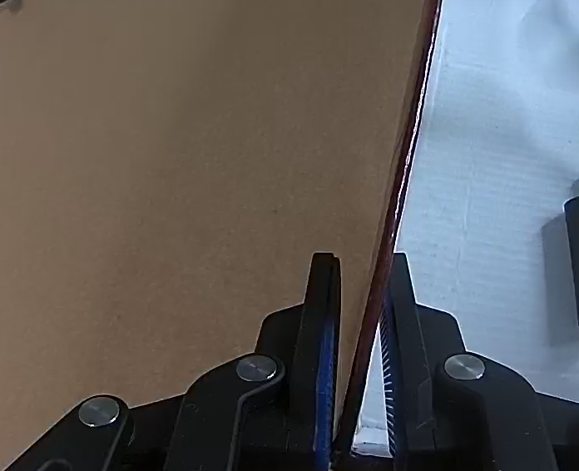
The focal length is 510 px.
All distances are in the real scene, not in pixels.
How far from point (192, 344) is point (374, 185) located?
0.102 metres

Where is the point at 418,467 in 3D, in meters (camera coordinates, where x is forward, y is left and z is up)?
(0.073, -0.018, -0.037)

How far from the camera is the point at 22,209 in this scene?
0.794 ft

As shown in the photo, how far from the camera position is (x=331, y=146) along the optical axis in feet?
0.740

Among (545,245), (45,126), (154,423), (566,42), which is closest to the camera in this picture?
(154,423)

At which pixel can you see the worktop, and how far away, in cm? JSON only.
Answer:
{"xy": [78, 125], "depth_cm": 25.4}

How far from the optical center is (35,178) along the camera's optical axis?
9.73 inches

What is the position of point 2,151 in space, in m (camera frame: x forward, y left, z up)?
(0.258, 0.166, 0.039)

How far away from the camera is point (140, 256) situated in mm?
223

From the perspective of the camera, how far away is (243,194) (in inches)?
8.86

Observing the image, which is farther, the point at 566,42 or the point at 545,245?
the point at 566,42

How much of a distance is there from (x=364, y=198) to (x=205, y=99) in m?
0.095

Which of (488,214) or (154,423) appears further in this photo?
(488,214)

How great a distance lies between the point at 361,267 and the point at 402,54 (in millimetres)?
110

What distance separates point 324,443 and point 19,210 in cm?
22.5

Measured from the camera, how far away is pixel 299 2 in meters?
0.259

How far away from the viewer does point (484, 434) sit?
0.066 metres

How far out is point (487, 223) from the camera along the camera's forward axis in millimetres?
200
